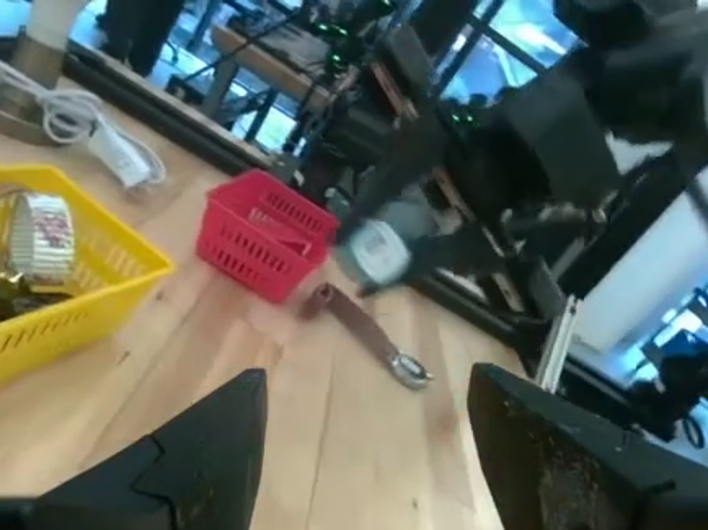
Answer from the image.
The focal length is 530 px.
Q: Horizontally in the photo, is the path from the brown strip at (362,320) to the silvery roll at (30,229) to the right or to the left?
[1] left
[2] right
A: [1] left
Q: Assuming the brown strip at (362,320) stays put, should the silvery roll at (30,229) be carried down or up in the picture to reach it?
[1] down
[2] up
A: [1] down
Q: The brown strip at (362,320) is the target. Does the silvery roll at (30,229) need to go farther from the camera or closer to it to reach it? Choose one.
[1] closer
[2] farther
A: [2] farther
